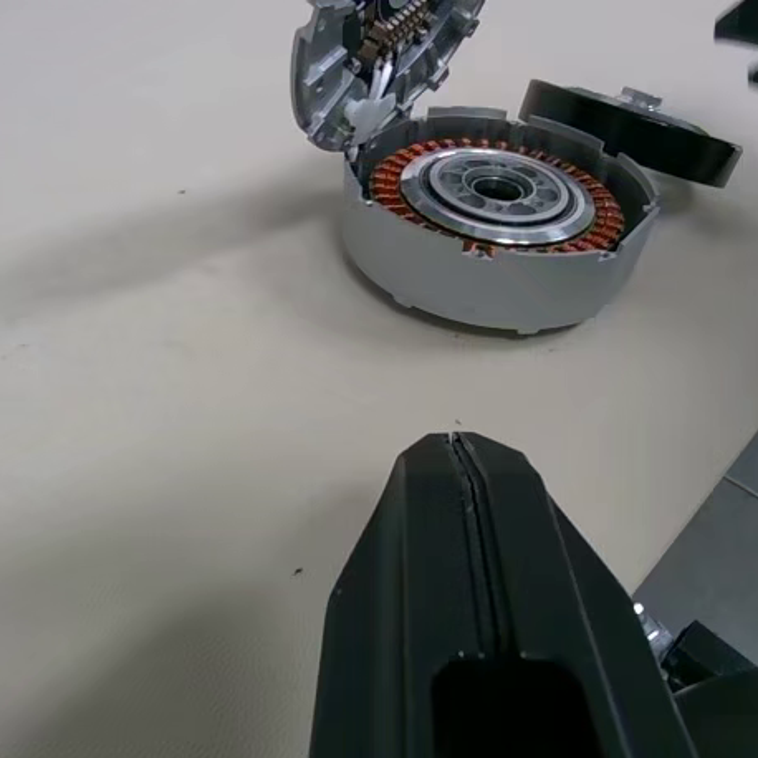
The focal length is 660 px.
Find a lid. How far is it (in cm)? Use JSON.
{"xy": [629, 123], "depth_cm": 22.4}
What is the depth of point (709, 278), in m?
0.219
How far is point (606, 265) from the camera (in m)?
0.172
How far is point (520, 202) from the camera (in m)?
0.193
